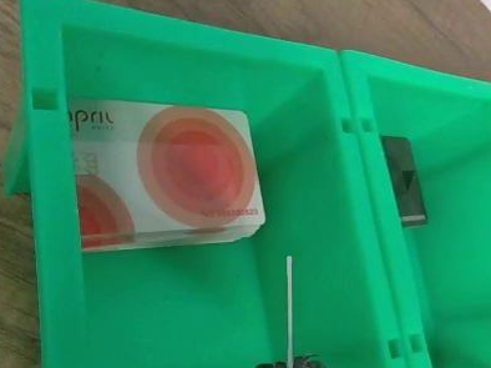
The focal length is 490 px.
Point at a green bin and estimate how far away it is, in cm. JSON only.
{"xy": [171, 347], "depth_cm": 21.2}
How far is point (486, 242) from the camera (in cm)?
27.5
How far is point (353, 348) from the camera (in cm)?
18.9
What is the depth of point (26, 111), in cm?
13.2
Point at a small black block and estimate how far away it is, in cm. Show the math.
Location: (406, 179)
Opposite edges: (394, 137), (416, 225)
Span in pixels = sqrt((416 - 394)^2 + (225 - 137)^2) = 91 px
Real span: about 5.5 cm
Distance from the camera = focal length * real span / span in pixels = 490 * 5.5 / 91 = 29.6 cm
